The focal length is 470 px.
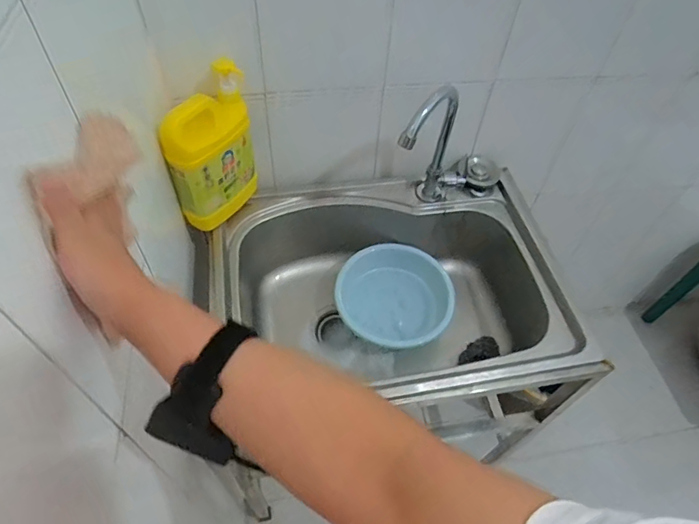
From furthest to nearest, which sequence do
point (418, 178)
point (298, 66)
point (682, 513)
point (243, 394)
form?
point (682, 513), point (418, 178), point (298, 66), point (243, 394)

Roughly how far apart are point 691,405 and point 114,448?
1.650 metres

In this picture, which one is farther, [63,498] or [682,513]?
[682,513]

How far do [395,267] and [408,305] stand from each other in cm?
8.0

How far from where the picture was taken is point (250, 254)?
0.940 meters

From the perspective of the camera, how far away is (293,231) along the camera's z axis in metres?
0.951

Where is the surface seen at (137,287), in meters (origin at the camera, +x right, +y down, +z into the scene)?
(-0.155, 0.019, 0.350)

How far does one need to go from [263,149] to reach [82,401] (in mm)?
566

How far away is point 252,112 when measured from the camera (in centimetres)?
79.2

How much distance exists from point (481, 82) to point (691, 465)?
1343 mm

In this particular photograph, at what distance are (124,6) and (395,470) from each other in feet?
2.201

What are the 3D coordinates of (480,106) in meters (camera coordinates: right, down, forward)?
(0.247, -0.292, 0.879)

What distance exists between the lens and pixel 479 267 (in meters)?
0.959

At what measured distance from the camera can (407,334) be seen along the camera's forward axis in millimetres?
900

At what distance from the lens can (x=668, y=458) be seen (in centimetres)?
143.4

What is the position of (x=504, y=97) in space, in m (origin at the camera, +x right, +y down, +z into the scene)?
(0.427, -0.451, 1.278)

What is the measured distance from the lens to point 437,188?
90.4 centimetres

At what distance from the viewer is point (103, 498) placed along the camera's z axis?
38.9cm

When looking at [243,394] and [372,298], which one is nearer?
[243,394]

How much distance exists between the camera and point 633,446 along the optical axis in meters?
1.437

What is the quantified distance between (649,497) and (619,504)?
87 mm

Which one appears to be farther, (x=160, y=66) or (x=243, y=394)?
(x=160, y=66)

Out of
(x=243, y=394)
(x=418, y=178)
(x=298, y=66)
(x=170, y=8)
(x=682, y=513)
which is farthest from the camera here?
(x=682, y=513)
